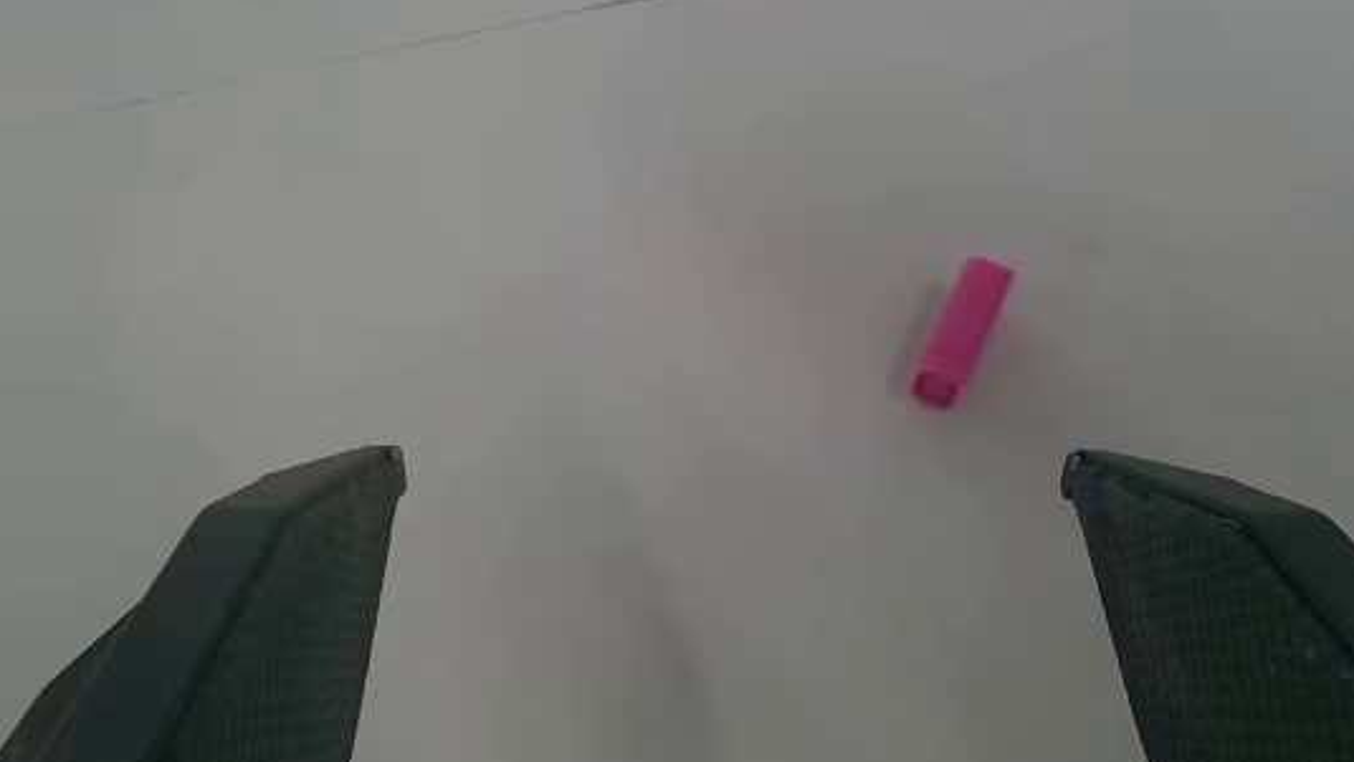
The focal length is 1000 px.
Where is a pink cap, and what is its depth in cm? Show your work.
Pixel: (973, 312)
Endpoints: (930, 403), (993, 262)
Span in pixels = sqrt((993 - 930)**2 + (403 - 262)**2) = 154 px
Actual span ~ 2.9 cm
Distance = focal length * actual span / span in pixels = 1000 * 2.9 / 154 = 18.8 cm
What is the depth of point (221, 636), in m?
0.062
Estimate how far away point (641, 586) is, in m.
0.169
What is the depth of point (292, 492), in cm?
7.9
